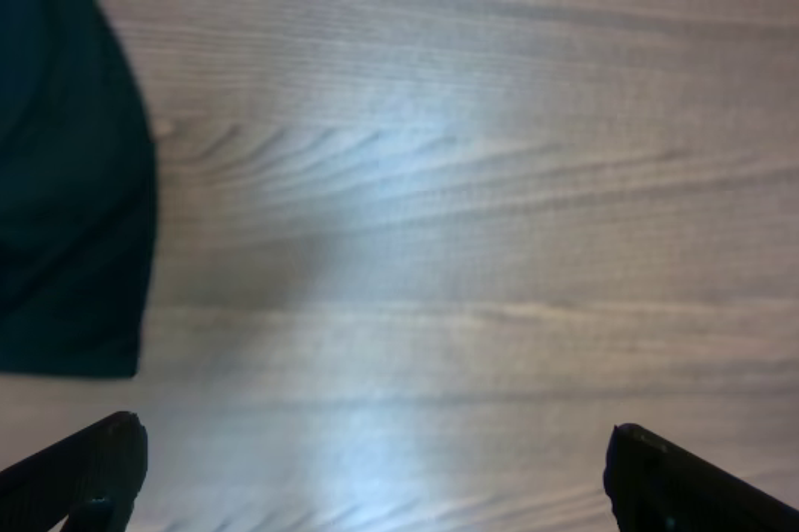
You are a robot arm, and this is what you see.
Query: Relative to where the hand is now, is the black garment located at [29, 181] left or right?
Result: Left
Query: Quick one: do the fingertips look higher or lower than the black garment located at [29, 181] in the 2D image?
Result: Lower
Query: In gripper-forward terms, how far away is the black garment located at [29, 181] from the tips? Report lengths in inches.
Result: 8.2 inches
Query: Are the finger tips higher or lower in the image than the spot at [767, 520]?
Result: Higher
